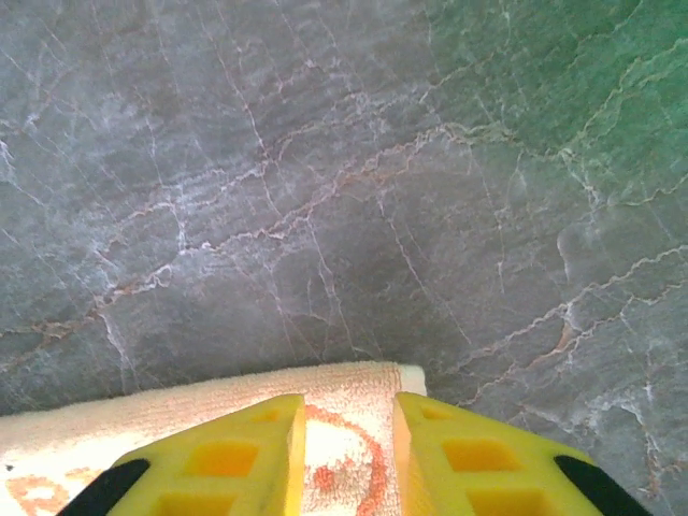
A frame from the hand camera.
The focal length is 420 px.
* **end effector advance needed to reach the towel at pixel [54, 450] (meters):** 0.016
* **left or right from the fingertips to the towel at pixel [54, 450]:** left
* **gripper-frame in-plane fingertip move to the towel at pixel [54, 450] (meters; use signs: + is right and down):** -0.086, 0.032
